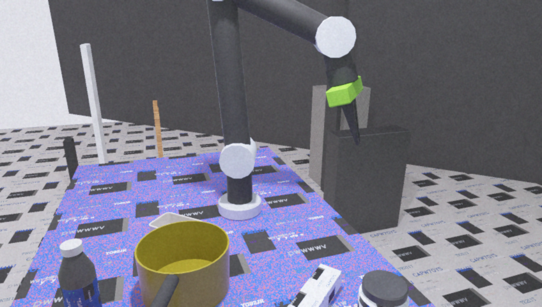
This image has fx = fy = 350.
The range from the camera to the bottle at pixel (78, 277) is 533 mm.
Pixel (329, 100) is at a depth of 812 mm.
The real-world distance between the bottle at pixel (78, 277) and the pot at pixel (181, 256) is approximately 241 mm.
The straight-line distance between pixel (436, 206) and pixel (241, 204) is 2009 mm.
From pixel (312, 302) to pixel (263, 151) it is 887 mm.
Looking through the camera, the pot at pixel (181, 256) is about 749 mm away.
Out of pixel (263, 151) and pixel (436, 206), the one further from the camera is pixel (436, 206).
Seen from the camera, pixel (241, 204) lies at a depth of 926 mm.
